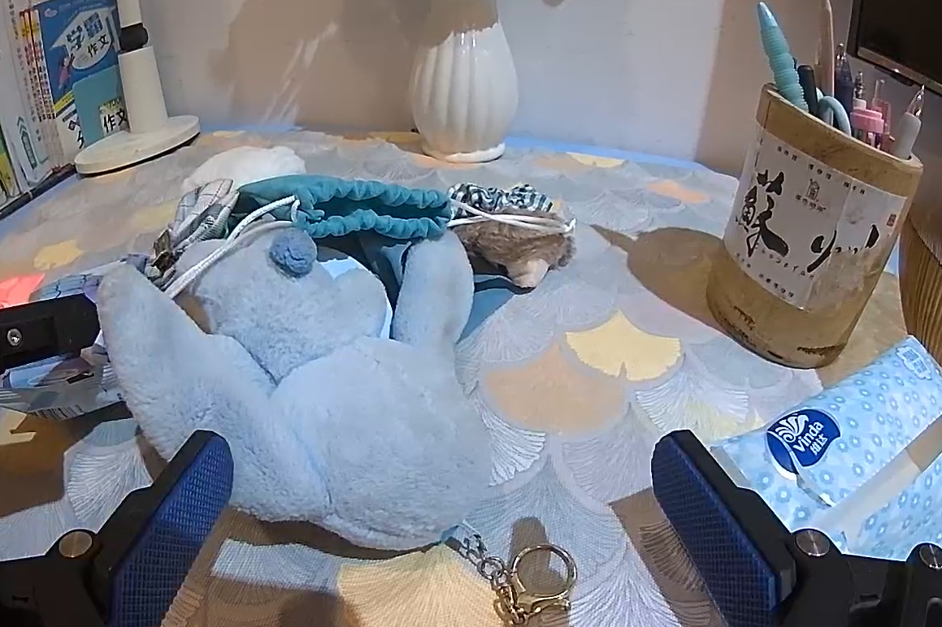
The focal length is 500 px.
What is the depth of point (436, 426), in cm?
13.5
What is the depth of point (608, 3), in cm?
38.6
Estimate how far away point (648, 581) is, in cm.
13.4
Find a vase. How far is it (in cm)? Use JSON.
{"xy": [462, 83], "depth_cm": 36.5}
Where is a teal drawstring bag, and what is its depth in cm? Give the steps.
Pixel: (336, 208)
Edges: (238, 199), (449, 220)
Size in pixels = √((449 - 238)² + (220 - 199)²) = 212 px
Physical size ≈ 9.2 cm
Distance = focal length × physical size / size in pixels = 500 × 9.2 / 212 = 21.7 cm
